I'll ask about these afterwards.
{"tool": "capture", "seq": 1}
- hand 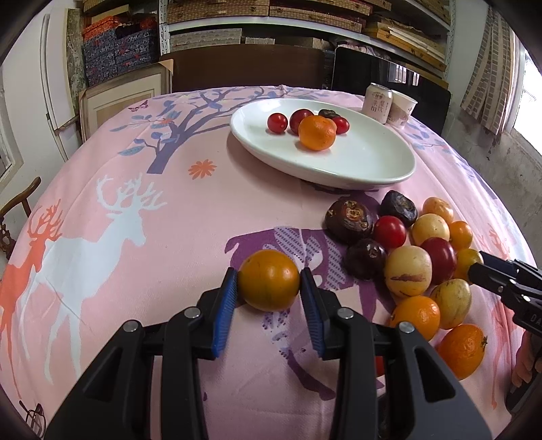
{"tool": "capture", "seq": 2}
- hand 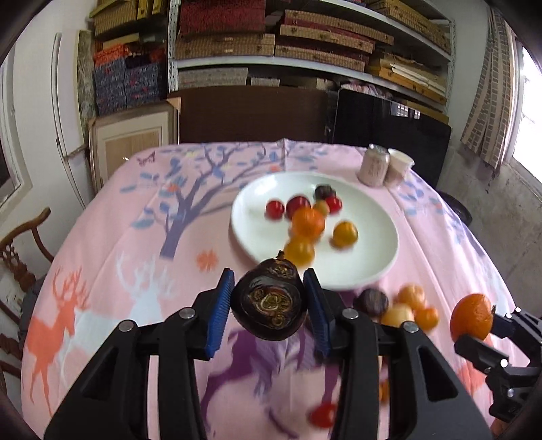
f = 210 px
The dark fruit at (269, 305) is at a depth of 9.8 cm.
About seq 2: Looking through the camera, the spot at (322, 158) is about 52.9 cm away.
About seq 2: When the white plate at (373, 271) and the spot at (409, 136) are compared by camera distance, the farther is the spot at (409, 136).
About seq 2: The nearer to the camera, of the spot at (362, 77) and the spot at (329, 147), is the spot at (329, 147).
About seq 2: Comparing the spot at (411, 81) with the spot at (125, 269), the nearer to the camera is the spot at (125, 269).
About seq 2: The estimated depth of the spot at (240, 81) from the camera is 94.5 cm.
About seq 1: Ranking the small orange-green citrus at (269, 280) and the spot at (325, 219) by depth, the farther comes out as the spot at (325, 219).
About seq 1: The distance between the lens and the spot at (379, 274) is 13.7 cm.
